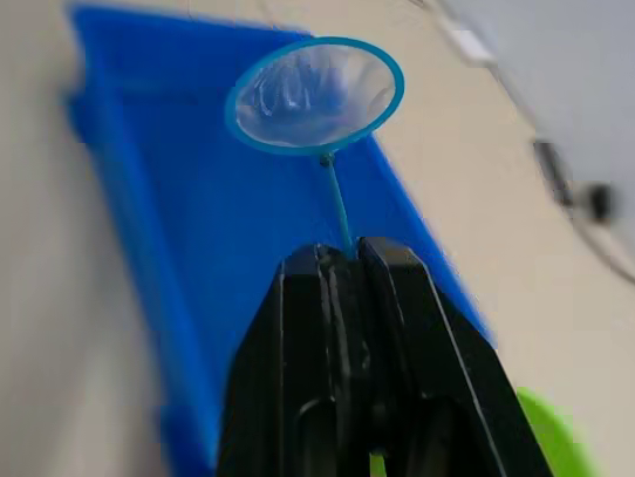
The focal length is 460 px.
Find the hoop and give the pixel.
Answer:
(315,94)

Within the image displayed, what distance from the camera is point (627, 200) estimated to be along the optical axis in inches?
24.59

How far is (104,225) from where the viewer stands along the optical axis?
247mm

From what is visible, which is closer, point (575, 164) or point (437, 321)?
point (437, 321)

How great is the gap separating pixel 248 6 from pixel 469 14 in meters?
0.456

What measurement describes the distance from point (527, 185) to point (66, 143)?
20.02 inches

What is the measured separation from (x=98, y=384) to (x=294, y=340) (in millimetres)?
185

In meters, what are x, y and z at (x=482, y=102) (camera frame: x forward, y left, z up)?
(0.623, -0.224, 0.185)

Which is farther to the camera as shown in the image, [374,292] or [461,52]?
[461,52]

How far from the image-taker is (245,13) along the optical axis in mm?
457

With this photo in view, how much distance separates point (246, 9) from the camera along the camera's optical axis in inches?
18.17

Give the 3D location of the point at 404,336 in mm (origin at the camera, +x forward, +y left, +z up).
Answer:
(61, -12, -13)

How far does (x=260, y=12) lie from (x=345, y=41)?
1.072 ft

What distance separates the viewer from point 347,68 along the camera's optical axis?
18.9 centimetres

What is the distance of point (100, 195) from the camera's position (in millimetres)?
253

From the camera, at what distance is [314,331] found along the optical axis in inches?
2.42

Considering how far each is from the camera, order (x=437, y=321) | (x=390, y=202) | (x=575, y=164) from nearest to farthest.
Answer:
(x=437, y=321)
(x=390, y=202)
(x=575, y=164)

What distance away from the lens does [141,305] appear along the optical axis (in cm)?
23.1
